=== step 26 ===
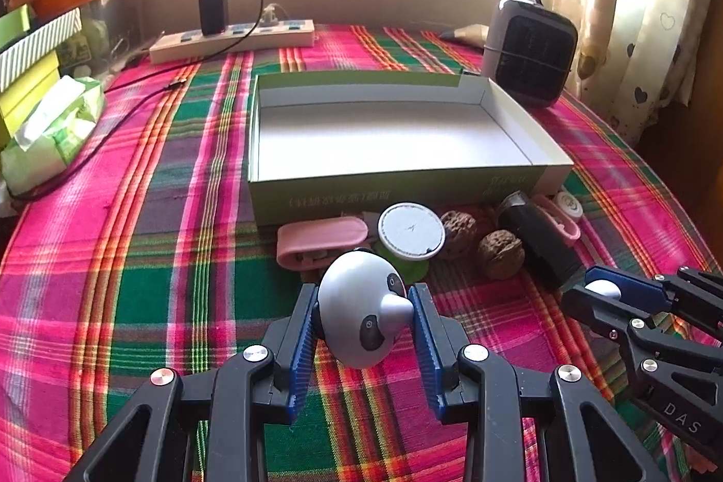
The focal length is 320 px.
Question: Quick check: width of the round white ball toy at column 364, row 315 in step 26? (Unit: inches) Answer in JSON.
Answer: {"estimate_in": 1.3}

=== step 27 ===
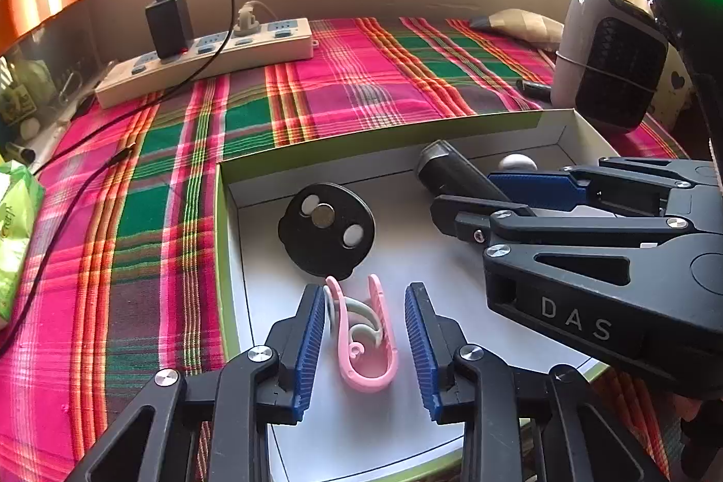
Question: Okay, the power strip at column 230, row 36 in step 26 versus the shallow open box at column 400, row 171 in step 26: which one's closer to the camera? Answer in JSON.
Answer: {"estimate": "shallow open box"}

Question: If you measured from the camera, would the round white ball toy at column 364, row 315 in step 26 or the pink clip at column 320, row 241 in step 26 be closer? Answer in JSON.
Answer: {"estimate": "round white ball toy"}

